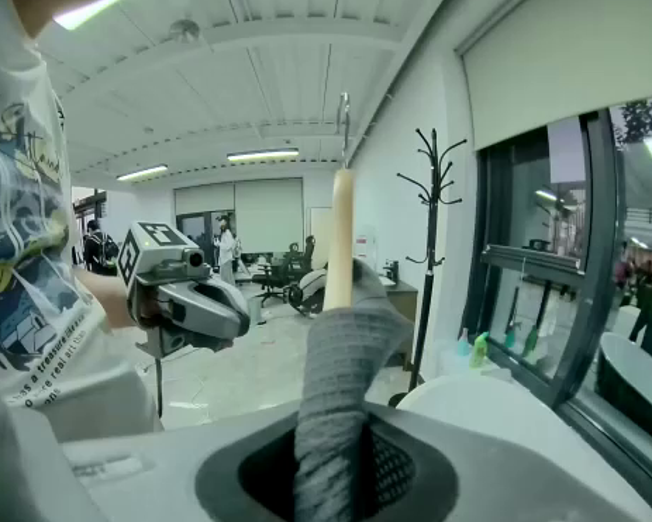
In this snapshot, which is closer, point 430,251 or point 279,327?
point 430,251

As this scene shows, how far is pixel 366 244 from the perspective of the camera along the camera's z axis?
284.2cm

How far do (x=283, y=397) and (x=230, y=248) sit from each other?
128.65 inches

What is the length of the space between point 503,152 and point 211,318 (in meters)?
1.63

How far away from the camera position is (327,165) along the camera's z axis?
15.433ft

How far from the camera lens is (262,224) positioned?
4.88 metres

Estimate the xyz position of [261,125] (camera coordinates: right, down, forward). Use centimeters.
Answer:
(-99.9, -210.5, 301.6)

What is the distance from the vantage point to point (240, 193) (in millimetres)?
4751

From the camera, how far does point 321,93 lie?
89.38 inches

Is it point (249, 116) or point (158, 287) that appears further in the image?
point (249, 116)

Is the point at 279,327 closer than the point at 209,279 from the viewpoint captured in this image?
No

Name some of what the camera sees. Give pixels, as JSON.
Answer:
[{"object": "fabric", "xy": [334, 380]}]

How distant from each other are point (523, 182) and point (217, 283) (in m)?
1.50

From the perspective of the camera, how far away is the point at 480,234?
118.7 centimetres

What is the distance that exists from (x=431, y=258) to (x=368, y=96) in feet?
7.72

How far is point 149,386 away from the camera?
1314 mm

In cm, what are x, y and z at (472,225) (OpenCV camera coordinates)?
(93.7, -25.0, 120.8)

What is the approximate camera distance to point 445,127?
1174 millimetres
